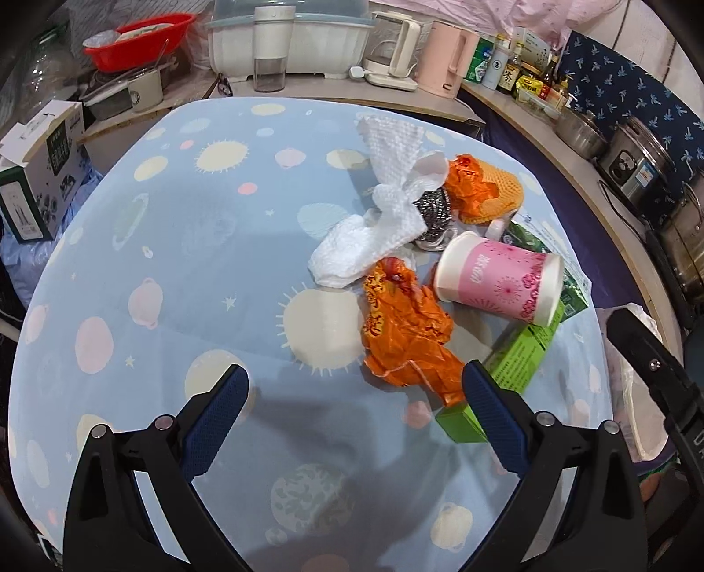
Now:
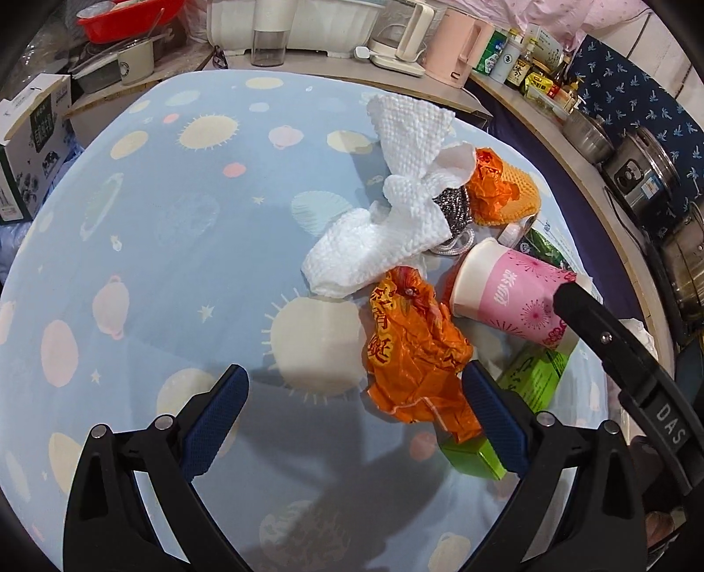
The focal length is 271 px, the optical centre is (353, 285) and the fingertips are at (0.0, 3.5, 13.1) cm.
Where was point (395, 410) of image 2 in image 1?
[387, 374]
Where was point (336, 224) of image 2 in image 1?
[335, 228]
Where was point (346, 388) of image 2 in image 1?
[347, 362]
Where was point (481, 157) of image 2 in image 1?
[461, 162]
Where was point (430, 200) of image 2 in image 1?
[410, 202]
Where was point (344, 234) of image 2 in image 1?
[342, 236]
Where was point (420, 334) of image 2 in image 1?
[404, 309]
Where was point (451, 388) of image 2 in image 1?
[433, 353]
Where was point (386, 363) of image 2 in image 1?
[379, 336]
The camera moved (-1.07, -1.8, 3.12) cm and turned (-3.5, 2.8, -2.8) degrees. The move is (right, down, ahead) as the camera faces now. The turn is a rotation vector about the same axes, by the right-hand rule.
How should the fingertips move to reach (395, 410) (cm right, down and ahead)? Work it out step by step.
Same point in image 1: (387, 374)
Lens distortion: too large to triangulate
Estimated depth ≈ 11.8 cm
Right of the camera ≈ 2.0 cm
Down from the camera ≈ 6.0 cm
Offset = (right, down, depth) - fingertips = (2.0, 6.0, 11.8) - (0.0, 3.5, 13.1) = (2.0, 2.5, -1.3) cm
Between the fingers? no
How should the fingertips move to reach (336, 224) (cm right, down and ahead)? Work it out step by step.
Same point in image 1: (335, 228)
Lens distortion: small
Without the rotation = (335, 228) rotated by (3.5, -2.8, 2.8) degrees = (325, 209)
Disparity in y = 209 - 224 = -15 px
Pixels from centre = 209 - 285 = -76 px
Depth = (focal length × move down - pixels from centre × move ahead) / disparity = (271 × (-1.8) - (-76) × 3.12) / (-15) = (-487.8 - (-237.12)) / (-15) = -250.68 / (-15) = 16.7 cm
Right of the camera = (x - centre x) × depth / focal length = (336 - 353) × 16.7 / 271 = -1.0 cm
Down from the camera = (y - centre y) × depth / focal length = (224 - 285) × 16.7 / 271 = -3.8 cm
Offset = (right, down, depth) - fingertips = (-1.0, -3.8, 16.7) - (0.0, 3.5, 13.1) = (-1.0, -7.3, 3.6) cm
Between the fingers? no
